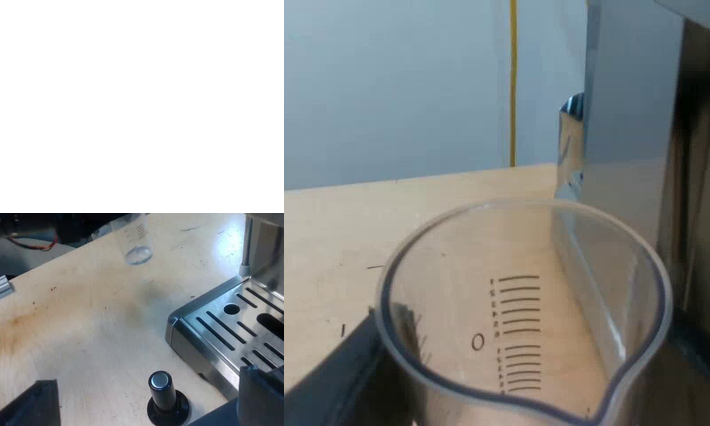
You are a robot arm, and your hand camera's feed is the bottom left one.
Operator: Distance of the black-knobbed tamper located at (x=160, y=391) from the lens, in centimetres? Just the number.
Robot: 30.2
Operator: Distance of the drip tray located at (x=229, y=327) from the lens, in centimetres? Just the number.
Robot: 35.3
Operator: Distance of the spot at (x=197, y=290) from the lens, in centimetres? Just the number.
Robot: 49.1
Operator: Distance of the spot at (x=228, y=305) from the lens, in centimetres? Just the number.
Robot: 37.9
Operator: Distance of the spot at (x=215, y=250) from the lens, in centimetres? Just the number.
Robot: 55.6
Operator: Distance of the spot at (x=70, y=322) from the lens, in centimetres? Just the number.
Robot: 50.1
